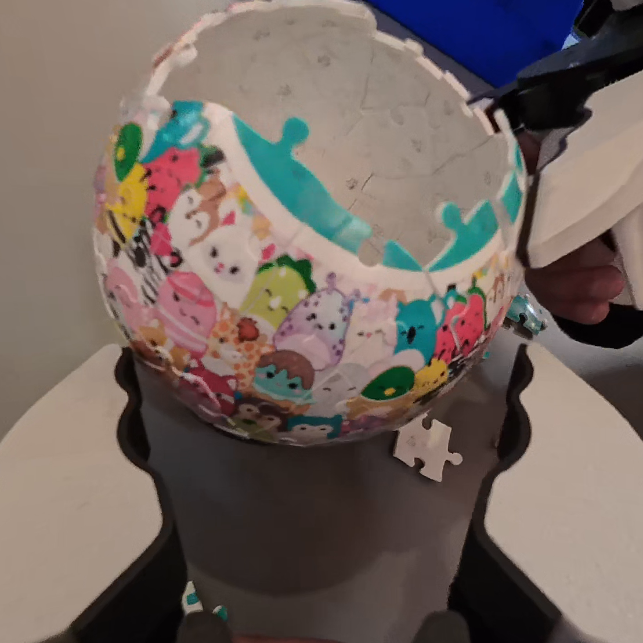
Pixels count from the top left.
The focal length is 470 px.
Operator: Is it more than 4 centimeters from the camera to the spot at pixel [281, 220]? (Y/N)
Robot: Y
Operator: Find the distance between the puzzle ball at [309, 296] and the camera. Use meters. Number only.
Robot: 0.088
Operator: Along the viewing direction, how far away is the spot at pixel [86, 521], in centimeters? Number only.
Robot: 7.0
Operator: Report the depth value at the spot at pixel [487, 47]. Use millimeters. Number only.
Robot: 411
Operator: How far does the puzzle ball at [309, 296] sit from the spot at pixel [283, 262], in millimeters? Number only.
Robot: 8
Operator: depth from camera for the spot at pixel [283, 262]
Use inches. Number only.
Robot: 3.4
